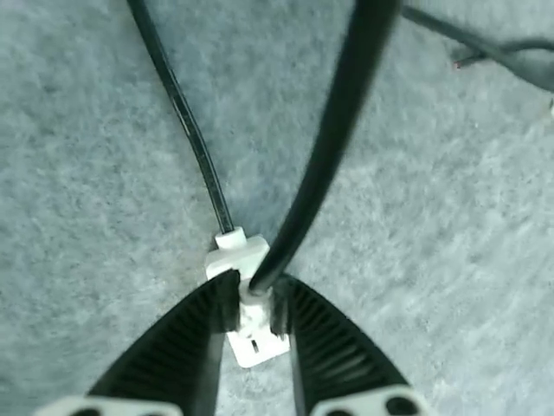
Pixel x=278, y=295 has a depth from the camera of 115 millimetres.
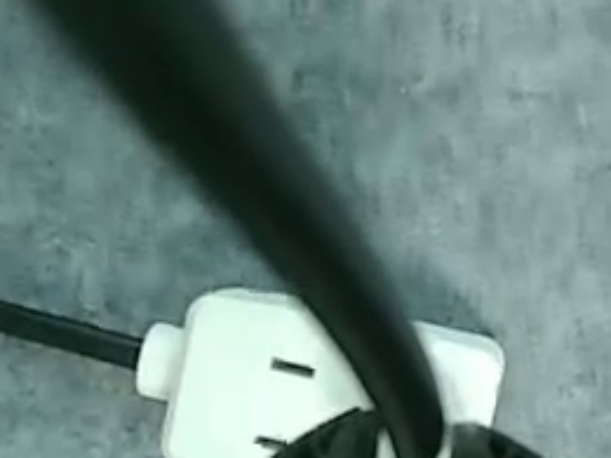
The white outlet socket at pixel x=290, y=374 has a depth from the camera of 158 millimetres.
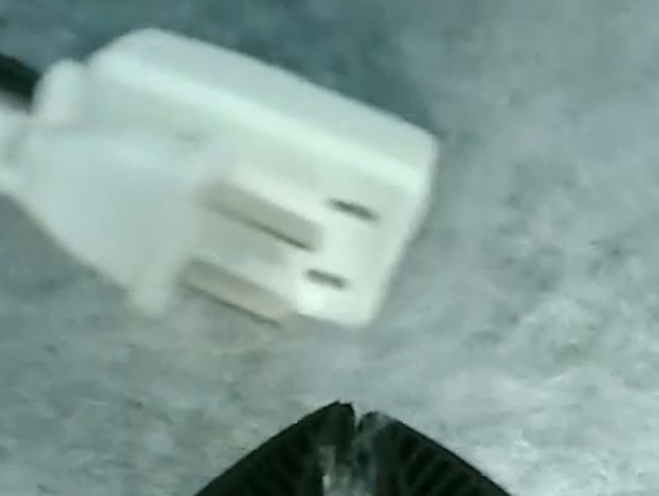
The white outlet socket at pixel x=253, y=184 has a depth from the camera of 108 millimetres.
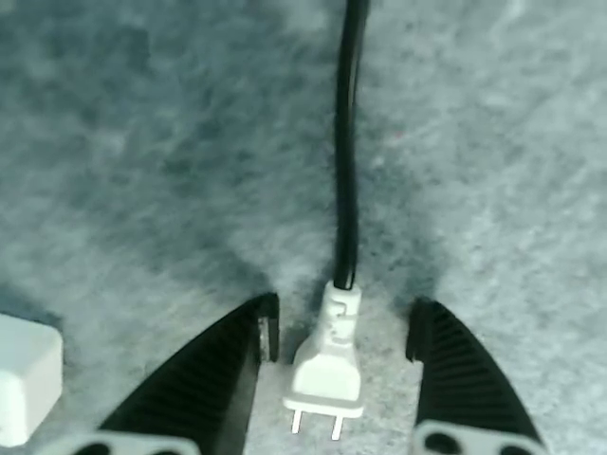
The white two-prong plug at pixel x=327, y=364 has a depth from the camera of 124 millimetres.
